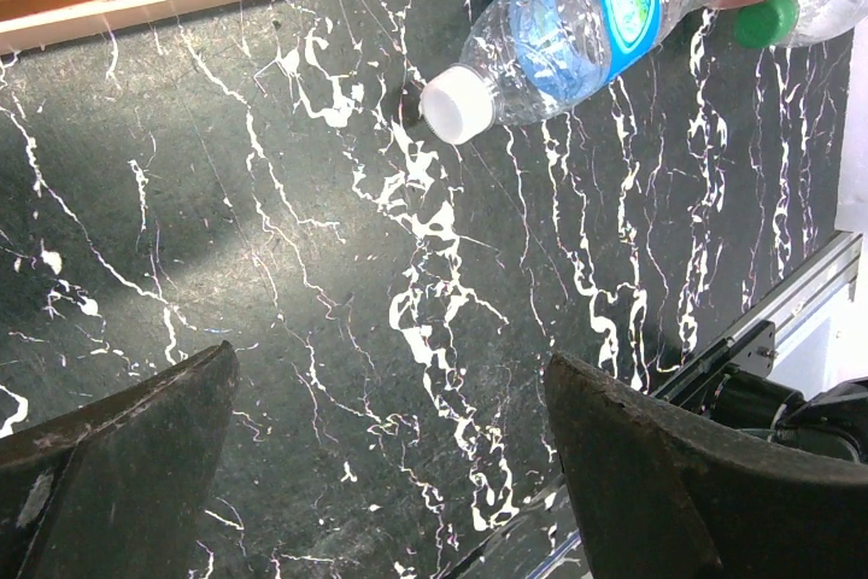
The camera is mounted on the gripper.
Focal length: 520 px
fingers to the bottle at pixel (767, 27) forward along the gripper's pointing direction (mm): 268
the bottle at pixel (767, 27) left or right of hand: right
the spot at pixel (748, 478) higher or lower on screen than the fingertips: lower
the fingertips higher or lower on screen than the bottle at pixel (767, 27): lower
